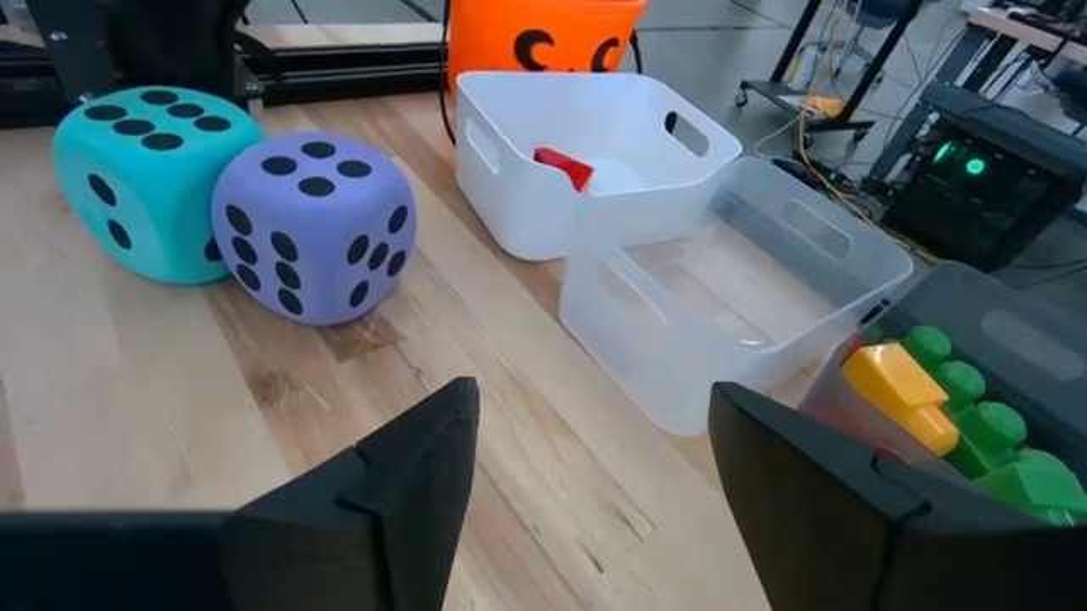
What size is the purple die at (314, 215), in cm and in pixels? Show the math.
True size: about 10.4 cm
Edges: (314, 133), (314, 323)
Size in the image = 323 - 133 = 190 px
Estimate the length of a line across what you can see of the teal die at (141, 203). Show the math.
True size: about 9.9 cm
Edges: (126, 265), (170, 89)
Size in the image = sqrt((170 - 126)^2 + (265 - 89)^2) = 181 px
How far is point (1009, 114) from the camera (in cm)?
228.5
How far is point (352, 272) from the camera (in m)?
0.287
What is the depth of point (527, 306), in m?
0.362
